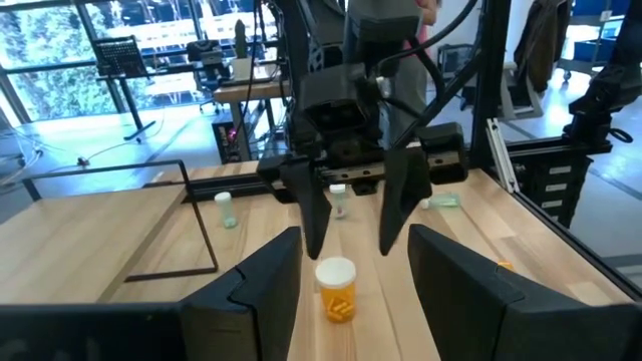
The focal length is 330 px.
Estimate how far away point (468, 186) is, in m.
0.632
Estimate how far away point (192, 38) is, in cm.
350.7
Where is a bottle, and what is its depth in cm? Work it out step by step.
Location: (224, 197)
Edge pixels: (221, 192), (229, 227)
Size in pixels = √((229 - 221)² + (227 - 192)²) = 36 px
Real size ≈ 6.7 cm
Distance = focal length · real size / size in pixels = 330 · 6.7 / 36 = 61.4 cm
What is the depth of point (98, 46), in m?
3.372
